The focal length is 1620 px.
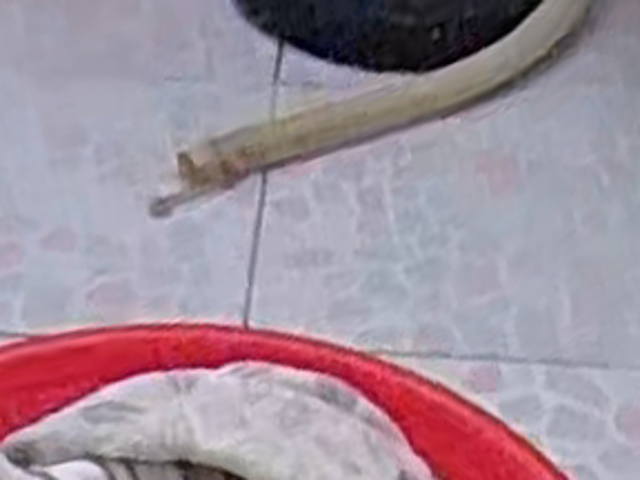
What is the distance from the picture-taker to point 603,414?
0.899 m

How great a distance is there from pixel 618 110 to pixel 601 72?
0.040 metres

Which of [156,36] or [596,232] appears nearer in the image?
[596,232]

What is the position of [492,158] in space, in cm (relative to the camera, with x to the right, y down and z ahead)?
(11.6, -5.4, 109.0)

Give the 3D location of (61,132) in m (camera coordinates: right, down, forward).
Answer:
(-0.161, -0.067, 1.020)

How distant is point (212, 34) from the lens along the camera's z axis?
1.127m

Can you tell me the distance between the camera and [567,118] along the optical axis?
3.671 ft

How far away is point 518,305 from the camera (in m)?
0.967

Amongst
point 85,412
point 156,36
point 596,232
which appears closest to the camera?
point 85,412

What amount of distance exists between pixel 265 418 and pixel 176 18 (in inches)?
20.56

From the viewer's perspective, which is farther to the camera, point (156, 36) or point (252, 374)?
point (156, 36)

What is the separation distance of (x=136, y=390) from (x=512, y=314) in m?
0.342

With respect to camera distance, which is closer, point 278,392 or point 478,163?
point 278,392

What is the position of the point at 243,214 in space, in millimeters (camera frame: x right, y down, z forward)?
(-49, -16, 1035)

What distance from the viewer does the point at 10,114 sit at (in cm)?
101.7

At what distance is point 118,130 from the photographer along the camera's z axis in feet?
3.331

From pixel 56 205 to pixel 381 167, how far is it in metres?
0.226

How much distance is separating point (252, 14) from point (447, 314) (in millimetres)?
295

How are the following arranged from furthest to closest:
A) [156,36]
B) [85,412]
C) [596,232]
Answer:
1. [156,36]
2. [596,232]
3. [85,412]

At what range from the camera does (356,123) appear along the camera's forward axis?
3.632 ft

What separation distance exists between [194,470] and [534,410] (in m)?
0.298

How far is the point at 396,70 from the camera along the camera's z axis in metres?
1.158

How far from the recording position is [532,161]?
1.084 m
